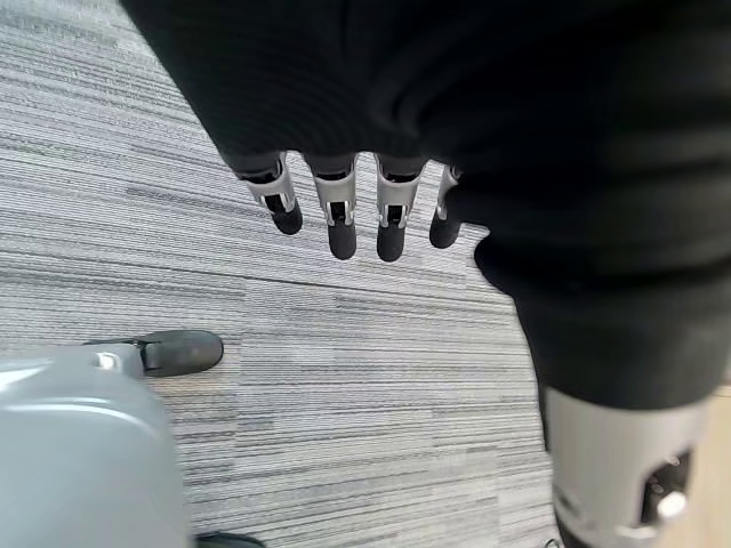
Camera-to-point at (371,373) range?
57.6 centimetres, roughly.
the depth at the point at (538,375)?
7.5 centimetres or so.
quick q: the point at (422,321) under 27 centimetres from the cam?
no
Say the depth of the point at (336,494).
The depth is 54.0 centimetres.
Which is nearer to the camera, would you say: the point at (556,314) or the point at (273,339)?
The point at (556,314), it seems.
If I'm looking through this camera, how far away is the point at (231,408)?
The camera is 49.5 centimetres from the point at (231,408).
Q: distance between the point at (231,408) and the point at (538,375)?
That's roughly 50.0 centimetres.
